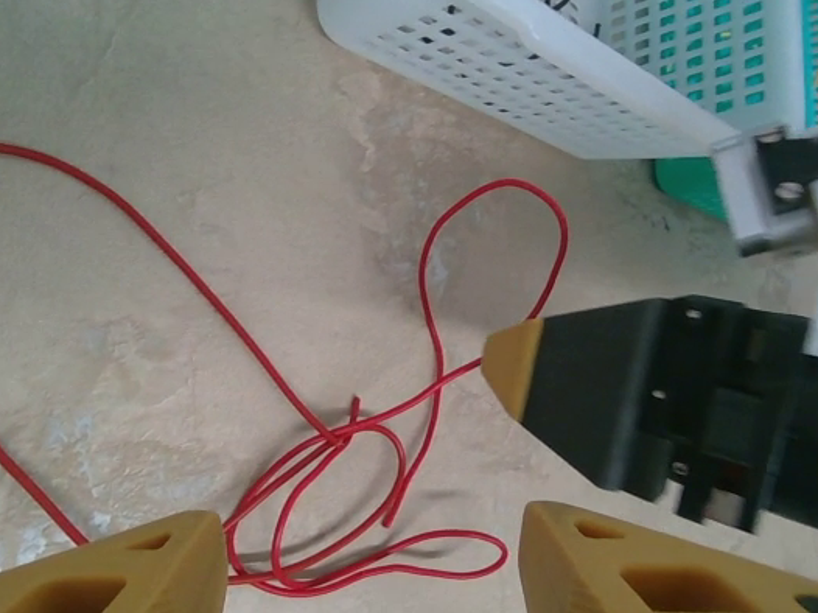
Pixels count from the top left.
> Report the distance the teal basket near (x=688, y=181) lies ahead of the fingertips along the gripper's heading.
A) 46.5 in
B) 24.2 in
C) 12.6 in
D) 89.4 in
C) 12.6 in
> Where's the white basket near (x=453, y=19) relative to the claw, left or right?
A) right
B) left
A) right
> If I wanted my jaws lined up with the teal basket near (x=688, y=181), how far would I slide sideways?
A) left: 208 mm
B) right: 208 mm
B) right: 208 mm
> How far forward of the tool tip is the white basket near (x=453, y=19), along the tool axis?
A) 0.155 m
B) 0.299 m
A) 0.155 m
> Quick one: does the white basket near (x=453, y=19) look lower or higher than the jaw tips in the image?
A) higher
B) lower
A) higher
